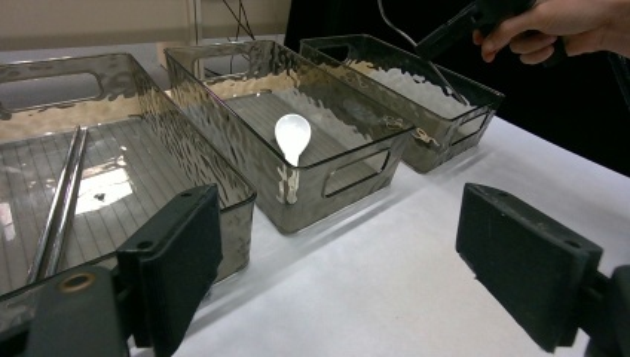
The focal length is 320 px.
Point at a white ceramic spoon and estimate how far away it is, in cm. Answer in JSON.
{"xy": [291, 136], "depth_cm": 37.7}
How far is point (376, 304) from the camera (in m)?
0.246
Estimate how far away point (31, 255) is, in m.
0.230
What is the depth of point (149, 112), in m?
0.352
